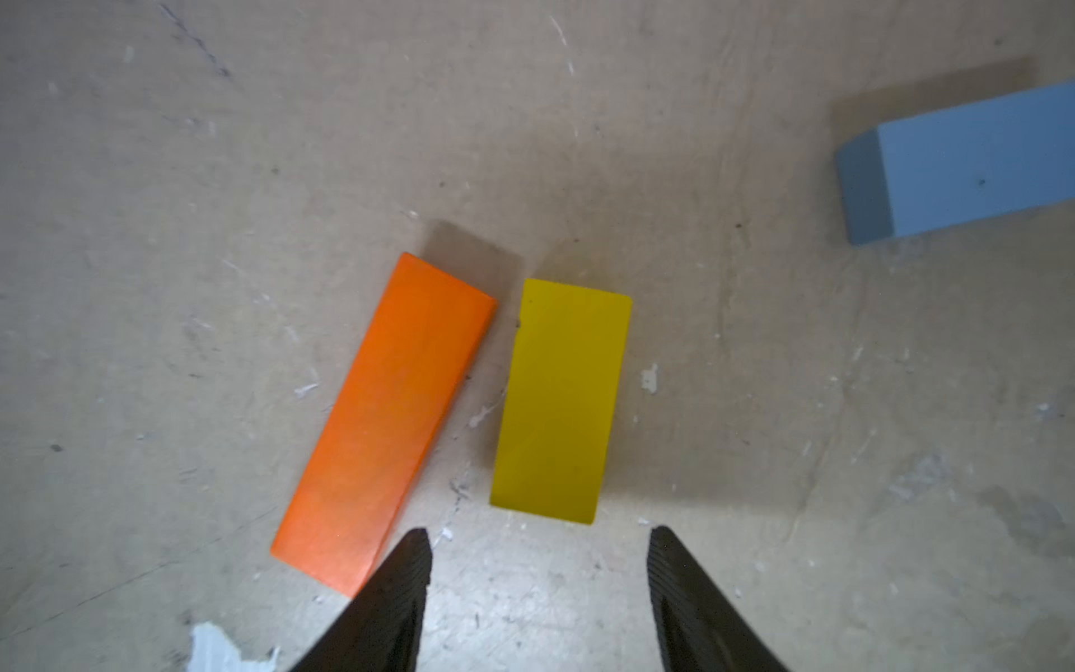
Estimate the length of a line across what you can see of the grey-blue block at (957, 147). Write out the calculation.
Real size: about 2.9 cm
Opposite edges: (949, 108), (974, 220)
Size in pixels = sqrt((974 - 949)^2 + (220 - 108)^2) = 115 px
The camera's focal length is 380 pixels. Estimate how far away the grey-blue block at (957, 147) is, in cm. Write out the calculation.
Distance from the camera = focal length * real size / size in pixels = 380 * 2.9 / 115 = 9.6 cm
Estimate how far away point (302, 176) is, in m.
0.118
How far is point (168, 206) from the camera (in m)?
0.119
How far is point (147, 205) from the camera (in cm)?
11.9
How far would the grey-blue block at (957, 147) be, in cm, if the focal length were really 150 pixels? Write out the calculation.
Distance from the camera = focal length * real size / size in pixels = 150 * 2.9 / 115 = 3.8 cm
